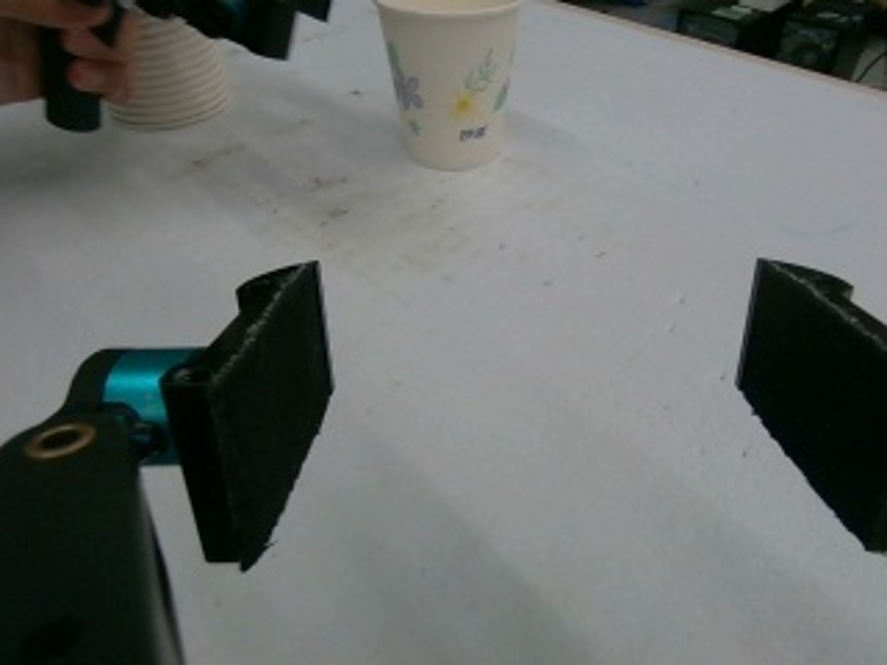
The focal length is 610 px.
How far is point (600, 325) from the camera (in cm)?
23.7
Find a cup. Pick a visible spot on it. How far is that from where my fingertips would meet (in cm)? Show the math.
Where the fingertips would meet: pixel (535, 367), depth ≈ 11.2 cm
Cup: pixel (450, 84), depth ≈ 28.7 cm
Ahead = object depth − fingertip depth = 28.7 − 11.2 = 17.5 cm
Right of the fingertips ≈ -2.6 cm
Down from the fingertips ≈ -12.5 cm
Straight-line distance = √(ahead² + right² + down²) = √(17.5² + (-2.6)² + (-12.5)²) = 21.7 cm
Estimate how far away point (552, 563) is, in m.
0.167
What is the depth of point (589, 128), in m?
0.361
